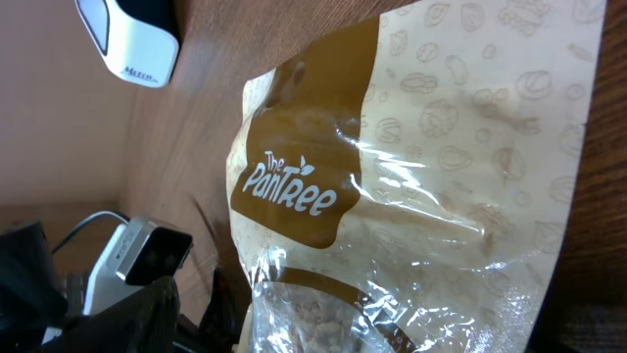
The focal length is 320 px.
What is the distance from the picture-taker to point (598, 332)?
0.067 metres

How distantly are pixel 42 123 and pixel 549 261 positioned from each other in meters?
0.744

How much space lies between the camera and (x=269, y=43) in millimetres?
169

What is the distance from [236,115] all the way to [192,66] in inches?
4.12

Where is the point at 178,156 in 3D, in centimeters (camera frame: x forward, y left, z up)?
(31.8, 13.2, 1.9)

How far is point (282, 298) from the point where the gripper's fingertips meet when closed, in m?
0.016

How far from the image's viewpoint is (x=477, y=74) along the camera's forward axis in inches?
2.97

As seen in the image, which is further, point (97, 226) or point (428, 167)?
point (97, 226)

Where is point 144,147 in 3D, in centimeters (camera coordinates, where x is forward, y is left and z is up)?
(45.6, 23.9, 4.0)

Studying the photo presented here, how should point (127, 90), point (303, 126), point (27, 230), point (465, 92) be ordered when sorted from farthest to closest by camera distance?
point (127, 90), point (27, 230), point (303, 126), point (465, 92)

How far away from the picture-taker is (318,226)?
0.321ft

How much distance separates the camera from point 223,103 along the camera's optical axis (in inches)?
8.72

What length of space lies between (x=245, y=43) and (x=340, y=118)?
124mm

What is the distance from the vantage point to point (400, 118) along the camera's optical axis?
83 mm

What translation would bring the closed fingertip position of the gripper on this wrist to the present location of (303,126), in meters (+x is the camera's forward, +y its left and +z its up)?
(0.014, 0.002, 0.051)

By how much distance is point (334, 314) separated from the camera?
95 mm

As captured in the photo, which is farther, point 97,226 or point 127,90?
point 97,226

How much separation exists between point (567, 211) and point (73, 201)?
90.5cm

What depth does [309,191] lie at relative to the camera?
0.103m

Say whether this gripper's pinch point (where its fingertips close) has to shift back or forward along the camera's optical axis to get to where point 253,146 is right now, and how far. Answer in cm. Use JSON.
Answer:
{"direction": "forward", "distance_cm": 3.8}

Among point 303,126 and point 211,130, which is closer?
point 303,126

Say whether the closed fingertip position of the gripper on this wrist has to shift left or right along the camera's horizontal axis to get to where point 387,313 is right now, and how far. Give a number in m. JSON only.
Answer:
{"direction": "right", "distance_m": 0.021}

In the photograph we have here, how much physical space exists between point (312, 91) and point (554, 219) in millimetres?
77

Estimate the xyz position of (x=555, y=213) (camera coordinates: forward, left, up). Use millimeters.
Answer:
(64, -50, -8)

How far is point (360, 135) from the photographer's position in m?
0.091

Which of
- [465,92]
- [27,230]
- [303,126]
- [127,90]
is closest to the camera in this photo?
[465,92]
